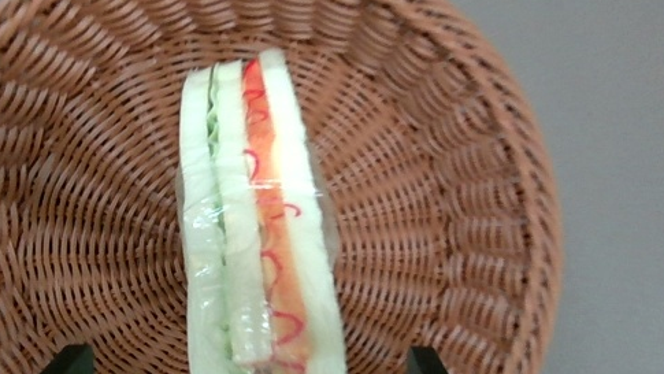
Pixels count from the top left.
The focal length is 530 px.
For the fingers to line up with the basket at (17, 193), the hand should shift 12.6 centimetres left.
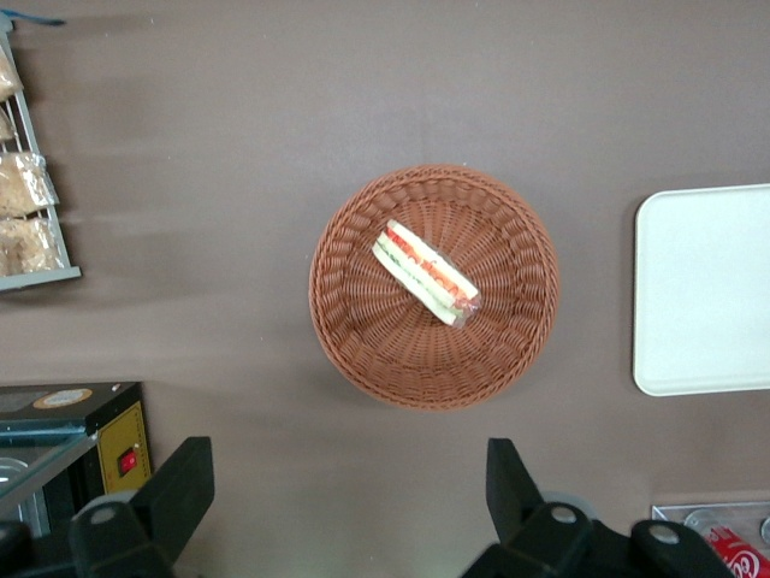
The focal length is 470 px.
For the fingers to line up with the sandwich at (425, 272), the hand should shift 5.4 centimetres right.
